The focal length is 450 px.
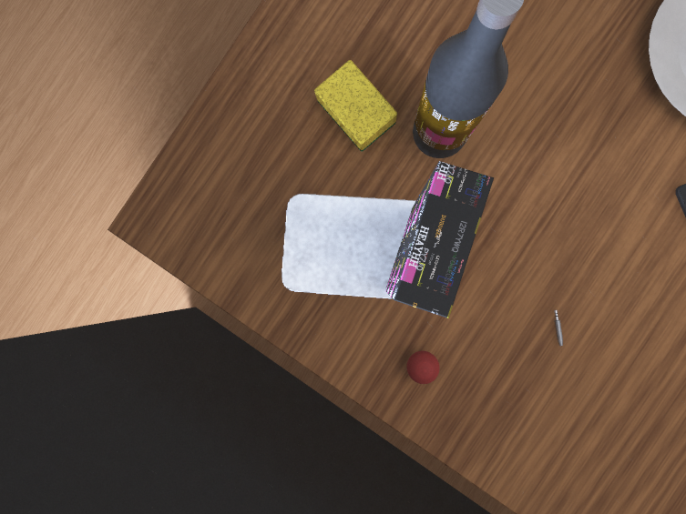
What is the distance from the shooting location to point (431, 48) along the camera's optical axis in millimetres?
628

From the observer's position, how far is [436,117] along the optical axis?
1.597 feet

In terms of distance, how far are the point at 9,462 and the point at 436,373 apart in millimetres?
469

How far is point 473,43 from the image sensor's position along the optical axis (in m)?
0.368

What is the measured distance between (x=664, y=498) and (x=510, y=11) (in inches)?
24.90

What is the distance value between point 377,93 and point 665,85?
1.247 ft

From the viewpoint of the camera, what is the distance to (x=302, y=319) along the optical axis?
24.52 inches

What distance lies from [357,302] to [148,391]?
1.218 feet

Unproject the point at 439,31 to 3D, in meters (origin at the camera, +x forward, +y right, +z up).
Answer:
(0.628, 0.136, 0.318)

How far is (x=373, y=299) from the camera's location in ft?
2.026

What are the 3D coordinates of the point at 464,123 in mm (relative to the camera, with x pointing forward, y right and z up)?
(479, 130, 144)

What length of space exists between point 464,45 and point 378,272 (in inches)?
8.91

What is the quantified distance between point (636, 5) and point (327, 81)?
0.439m

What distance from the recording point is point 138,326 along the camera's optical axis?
2.989ft

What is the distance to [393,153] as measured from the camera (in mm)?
625

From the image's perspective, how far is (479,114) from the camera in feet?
1.515

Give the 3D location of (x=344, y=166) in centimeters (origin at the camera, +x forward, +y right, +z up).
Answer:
(62.9, 0.3, 12.8)

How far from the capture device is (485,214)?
61.3 cm
